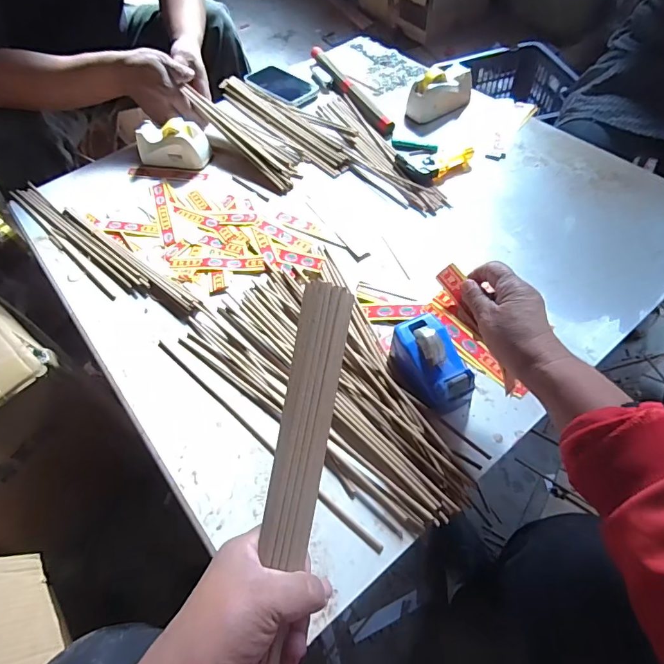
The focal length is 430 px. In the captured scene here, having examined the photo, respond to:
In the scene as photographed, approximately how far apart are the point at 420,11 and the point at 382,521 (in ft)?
6.215

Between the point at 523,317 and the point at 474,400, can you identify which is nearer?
the point at 523,317

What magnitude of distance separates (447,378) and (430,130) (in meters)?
0.508

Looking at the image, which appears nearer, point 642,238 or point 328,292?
point 328,292

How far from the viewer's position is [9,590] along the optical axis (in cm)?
49.2

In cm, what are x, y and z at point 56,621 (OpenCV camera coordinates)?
(-33.4, 35.1, 51.4)

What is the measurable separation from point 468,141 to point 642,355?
62.7 cm

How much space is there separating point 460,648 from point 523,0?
2056 millimetres

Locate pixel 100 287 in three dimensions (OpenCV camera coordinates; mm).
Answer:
(-320, -61, 594)

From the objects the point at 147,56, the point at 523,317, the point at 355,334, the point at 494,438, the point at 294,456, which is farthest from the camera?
the point at 147,56

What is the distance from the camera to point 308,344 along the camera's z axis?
28.1 centimetres

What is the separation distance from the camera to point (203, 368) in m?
0.519

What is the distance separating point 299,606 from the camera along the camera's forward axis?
0.815ft

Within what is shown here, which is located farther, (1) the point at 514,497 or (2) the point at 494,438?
(1) the point at 514,497

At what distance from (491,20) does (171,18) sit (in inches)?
55.58

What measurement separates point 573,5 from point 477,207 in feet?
5.097

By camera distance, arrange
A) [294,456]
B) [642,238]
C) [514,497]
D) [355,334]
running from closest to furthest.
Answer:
[294,456]
[355,334]
[642,238]
[514,497]

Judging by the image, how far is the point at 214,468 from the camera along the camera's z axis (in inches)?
17.79

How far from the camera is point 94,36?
876mm

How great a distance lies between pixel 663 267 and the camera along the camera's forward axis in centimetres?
56.9

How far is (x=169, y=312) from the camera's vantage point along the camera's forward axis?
22.26 inches

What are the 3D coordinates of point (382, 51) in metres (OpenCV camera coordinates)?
(0.103, -0.578, 0.905)

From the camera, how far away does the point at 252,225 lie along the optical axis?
2.083ft
